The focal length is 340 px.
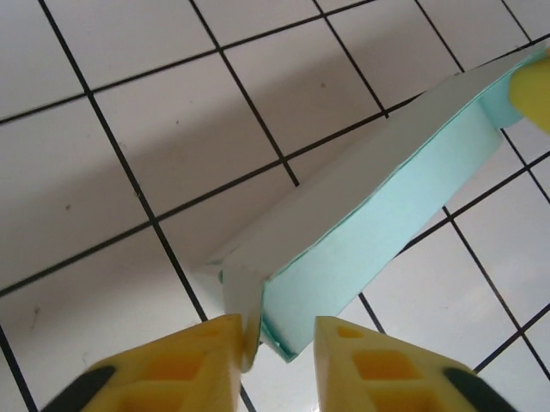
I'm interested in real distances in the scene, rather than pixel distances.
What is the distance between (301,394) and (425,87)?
0.265m

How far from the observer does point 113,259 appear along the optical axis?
8.23 inches

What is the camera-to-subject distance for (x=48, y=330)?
193 millimetres

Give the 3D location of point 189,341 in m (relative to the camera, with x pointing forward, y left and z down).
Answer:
(0.075, 0.019, 0.030)

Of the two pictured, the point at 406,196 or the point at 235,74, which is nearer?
the point at 406,196

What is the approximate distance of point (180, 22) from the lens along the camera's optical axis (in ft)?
0.848

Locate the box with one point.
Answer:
(377, 206)

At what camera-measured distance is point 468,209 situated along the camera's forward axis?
0.899ft

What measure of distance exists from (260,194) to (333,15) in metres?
0.177

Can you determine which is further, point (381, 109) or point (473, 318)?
point (381, 109)

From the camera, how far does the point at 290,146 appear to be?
254 mm

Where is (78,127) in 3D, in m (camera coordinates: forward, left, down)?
(0.223, 0.129, -0.053)

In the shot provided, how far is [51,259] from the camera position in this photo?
0.661 feet

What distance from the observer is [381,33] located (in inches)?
11.79

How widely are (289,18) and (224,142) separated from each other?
0.418 feet

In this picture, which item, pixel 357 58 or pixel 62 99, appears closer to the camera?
pixel 62 99

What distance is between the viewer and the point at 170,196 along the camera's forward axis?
0.741ft

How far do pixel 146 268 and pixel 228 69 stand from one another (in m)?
0.157
